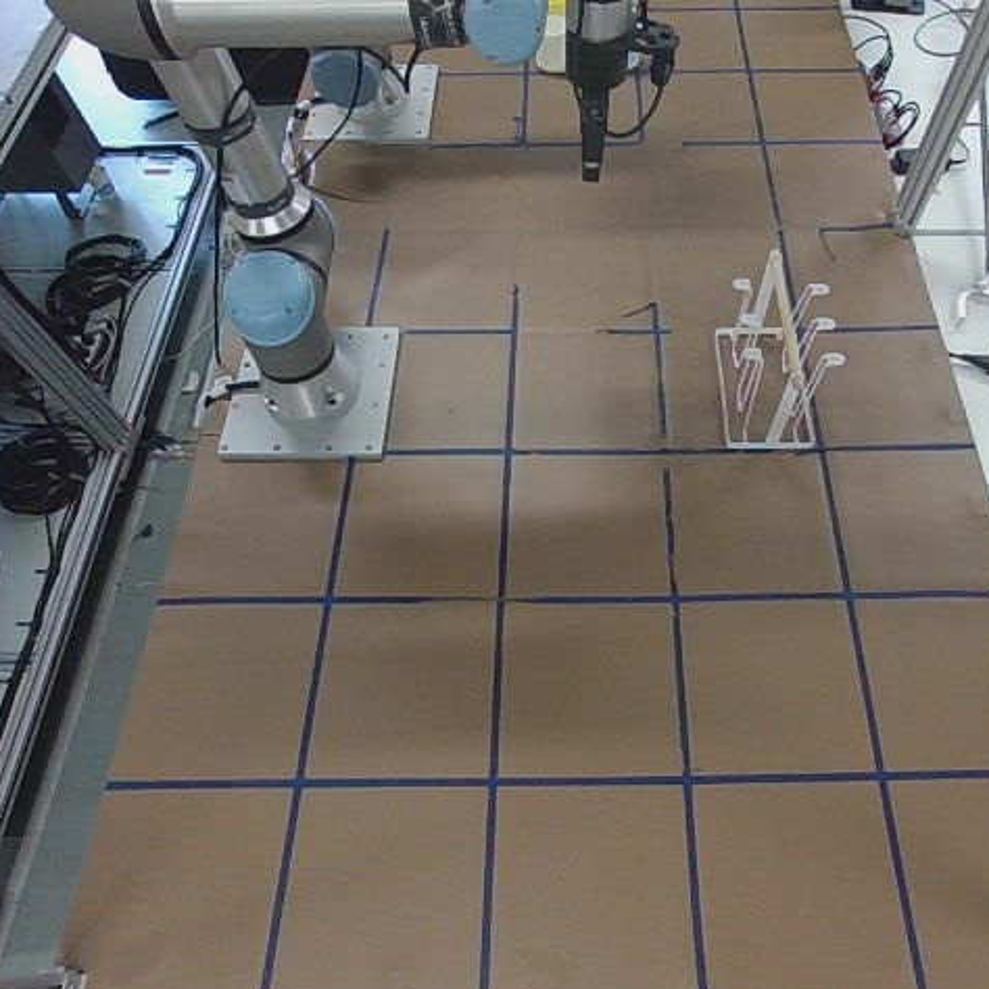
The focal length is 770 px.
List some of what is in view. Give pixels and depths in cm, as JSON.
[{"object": "aluminium frame post", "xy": [985, 40], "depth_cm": 109.8}]
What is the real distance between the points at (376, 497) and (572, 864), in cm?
57.2
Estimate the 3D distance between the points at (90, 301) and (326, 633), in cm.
170.5
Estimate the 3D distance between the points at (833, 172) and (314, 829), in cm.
142.1
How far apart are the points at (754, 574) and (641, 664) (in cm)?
20.6
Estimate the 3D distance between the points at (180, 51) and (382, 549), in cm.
63.0
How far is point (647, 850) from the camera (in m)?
0.906
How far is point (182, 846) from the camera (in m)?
0.911
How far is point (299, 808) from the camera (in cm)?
92.9
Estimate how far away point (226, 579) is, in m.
1.080
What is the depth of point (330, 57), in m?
1.306
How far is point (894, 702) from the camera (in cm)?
98.5
